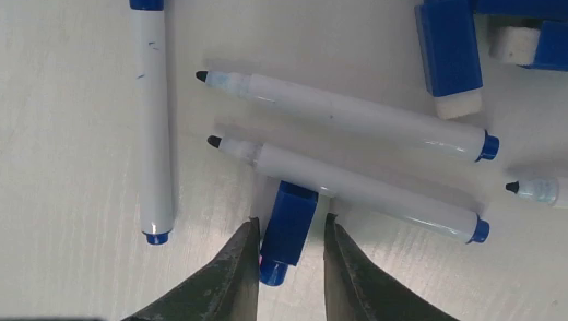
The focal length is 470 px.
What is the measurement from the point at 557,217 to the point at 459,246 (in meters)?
0.03

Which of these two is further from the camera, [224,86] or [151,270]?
[151,270]

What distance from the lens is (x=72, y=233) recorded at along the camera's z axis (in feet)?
0.53

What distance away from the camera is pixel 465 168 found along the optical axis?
138 mm

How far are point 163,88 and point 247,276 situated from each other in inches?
2.61

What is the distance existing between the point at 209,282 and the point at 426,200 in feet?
0.24

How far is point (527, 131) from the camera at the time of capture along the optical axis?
0.13 meters

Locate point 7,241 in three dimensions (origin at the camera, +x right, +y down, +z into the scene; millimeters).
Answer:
(-96, 28, 165)

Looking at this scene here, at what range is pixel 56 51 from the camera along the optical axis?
0.14 m

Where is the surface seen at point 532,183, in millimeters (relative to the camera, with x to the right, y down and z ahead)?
(72, 7, 134)

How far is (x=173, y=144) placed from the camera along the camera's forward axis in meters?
0.15

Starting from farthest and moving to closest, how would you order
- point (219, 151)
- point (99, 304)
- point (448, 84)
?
1. point (99, 304)
2. point (219, 151)
3. point (448, 84)

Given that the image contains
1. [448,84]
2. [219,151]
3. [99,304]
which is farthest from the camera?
[99,304]

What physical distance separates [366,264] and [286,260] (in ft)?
0.14

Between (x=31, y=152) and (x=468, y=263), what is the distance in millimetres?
145

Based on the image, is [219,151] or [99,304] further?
[99,304]

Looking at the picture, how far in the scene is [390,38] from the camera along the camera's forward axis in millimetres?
129

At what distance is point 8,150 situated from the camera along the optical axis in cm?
15.3

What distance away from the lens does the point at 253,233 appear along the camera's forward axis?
131mm

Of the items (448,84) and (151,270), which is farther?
(151,270)

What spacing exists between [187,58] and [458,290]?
0.11 meters

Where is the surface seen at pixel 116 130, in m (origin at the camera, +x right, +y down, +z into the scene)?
(-0.052, -0.009, 0.147)

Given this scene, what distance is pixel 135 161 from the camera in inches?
5.90
